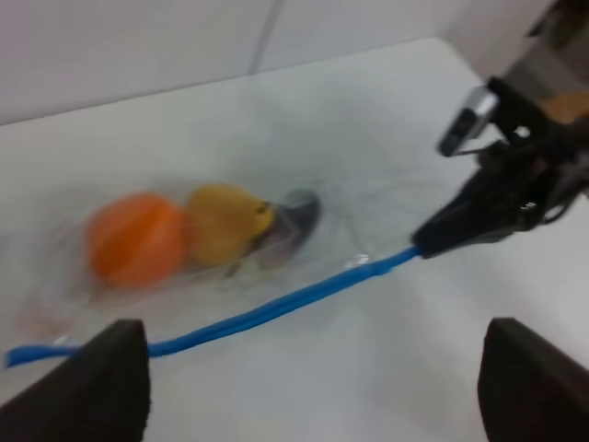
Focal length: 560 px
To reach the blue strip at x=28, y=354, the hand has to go left.
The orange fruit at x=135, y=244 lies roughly 35 centimetres from the fingertips.
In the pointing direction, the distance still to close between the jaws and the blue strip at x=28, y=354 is 24 centimetres.
